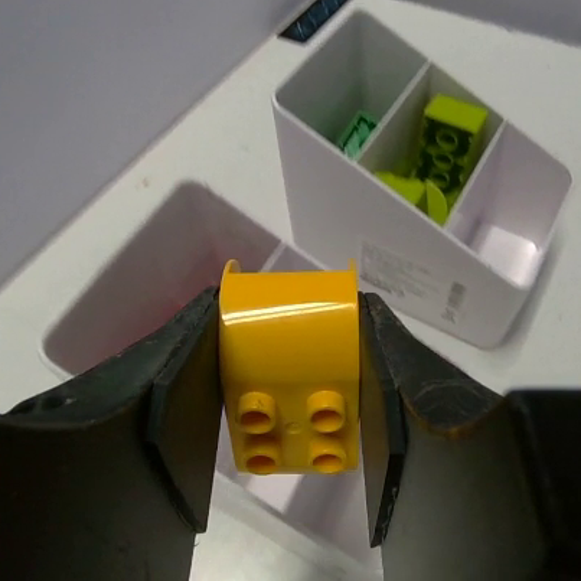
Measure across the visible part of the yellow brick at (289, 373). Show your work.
Real size ≈ 5.0 cm
Opposite edges: (289, 271), (289, 473)
Size in the image = 473 - 271 = 202 px
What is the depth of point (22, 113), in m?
0.338
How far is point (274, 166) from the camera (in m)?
0.435
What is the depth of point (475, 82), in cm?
48.7
